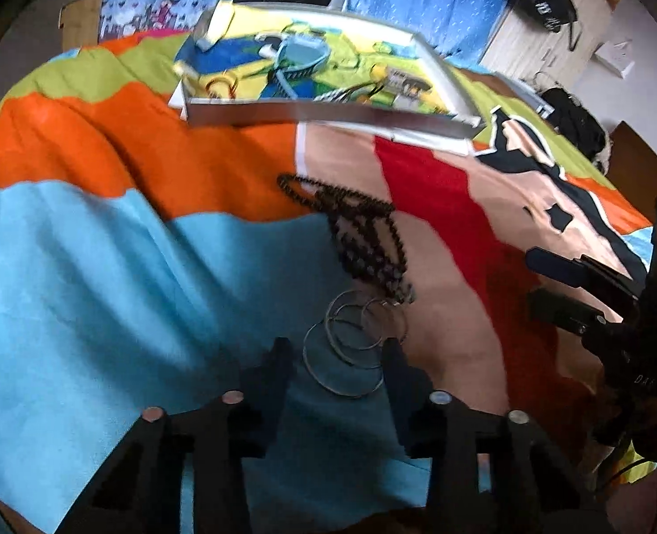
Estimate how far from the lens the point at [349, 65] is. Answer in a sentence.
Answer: The camera sees the point at [349, 65] at a depth of 28.3cm.
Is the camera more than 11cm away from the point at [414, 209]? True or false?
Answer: True.
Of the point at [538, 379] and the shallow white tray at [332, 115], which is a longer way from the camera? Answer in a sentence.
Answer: When the point at [538, 379] and the shallow white tray at [332, 115] are compared by camera distance, the farther is the shallow white tray at [332, 115].
